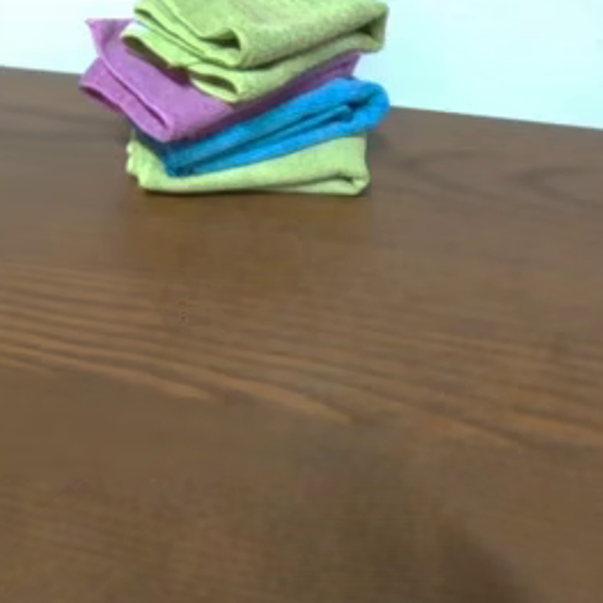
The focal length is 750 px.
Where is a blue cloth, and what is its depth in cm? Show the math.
Position in the image: (335, 111)
Endpoints: (164, 162), (385, 94)
Size in the image = √((385 − 164)² + (162 − 94)²) = 231 px
Actual size ≈ 15.2 cm
Depth = focal length × actual size / size in the image = 750 × 15.2 / 231 = 49.4 cm
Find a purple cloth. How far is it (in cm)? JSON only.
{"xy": [163, 102], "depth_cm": 44.0}
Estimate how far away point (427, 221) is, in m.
0.46
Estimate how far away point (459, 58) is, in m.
0.61
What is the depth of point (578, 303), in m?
0.40
